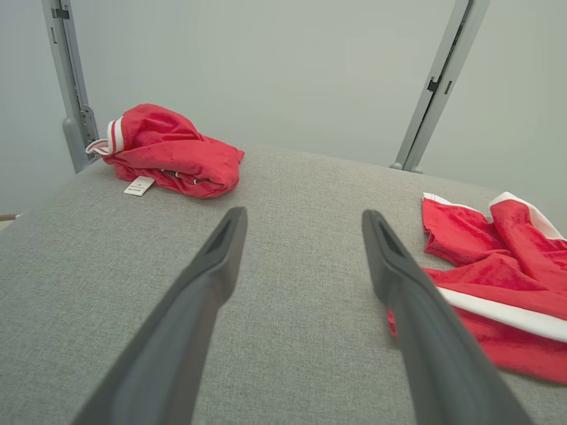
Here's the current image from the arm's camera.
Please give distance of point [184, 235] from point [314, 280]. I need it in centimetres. approximately 14.3 centimetres
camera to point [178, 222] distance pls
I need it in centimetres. approximately 32.5 centimetres
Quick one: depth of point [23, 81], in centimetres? approximately 61.7 centimetres
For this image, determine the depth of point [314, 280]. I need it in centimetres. approximately 28.5 centimetres
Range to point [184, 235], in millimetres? approximately 310 millimetres
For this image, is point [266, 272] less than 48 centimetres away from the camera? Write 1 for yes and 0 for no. 1
